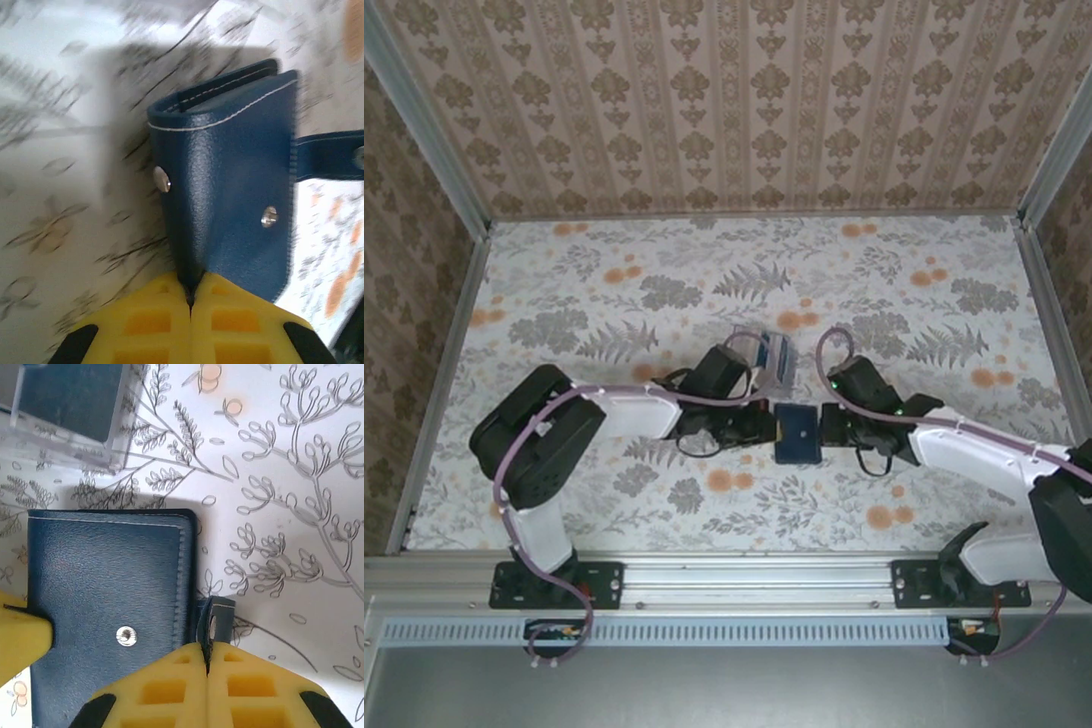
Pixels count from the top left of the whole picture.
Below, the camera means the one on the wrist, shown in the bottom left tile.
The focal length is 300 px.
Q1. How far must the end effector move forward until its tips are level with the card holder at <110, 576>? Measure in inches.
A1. ~1.5 inches

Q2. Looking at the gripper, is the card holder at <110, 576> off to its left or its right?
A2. left

